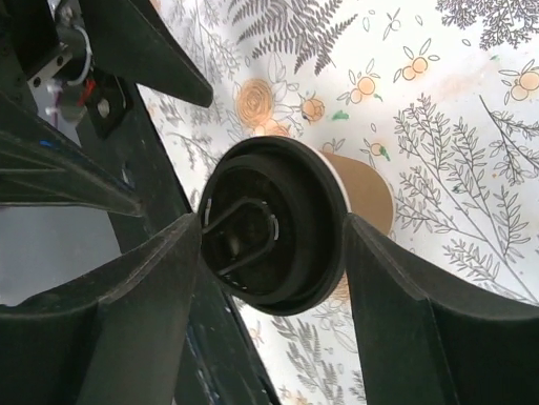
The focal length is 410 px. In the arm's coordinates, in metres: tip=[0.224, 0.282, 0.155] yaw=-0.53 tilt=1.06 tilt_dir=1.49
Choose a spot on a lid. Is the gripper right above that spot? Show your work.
Lid: at (269, 229)
Going straight down, the gripper lands at: (328, 215)
Gap right in the image ≈ -0.024 m
Gap up in the image ≈ -0.007 m
Image right, in the arm's axes = (cos(yaw), sin(yaw)) = (cos(-0.53), sin(-0.53)) = (0.863, -0.506)
Image up, in the arm's axes = (-sin(yaw), cos(yaw)) = (0.506, 0.863)
Move = gap right * image right + gap up * image up = -0.024 * (0.863, -0.506) + (-0.007) * (0.506, 0.863) = (-0.024, 0.006) m
Target = tip + move = (0.224, 0.282) + (-0.024, 0.006) = (0.200, 0.288) m
Distance to move = sqrt((-0.024)^2 + 0.006^2) = 0.025 m
Lined up (within 0.02 m)? 0.025 >= 0.02, so no
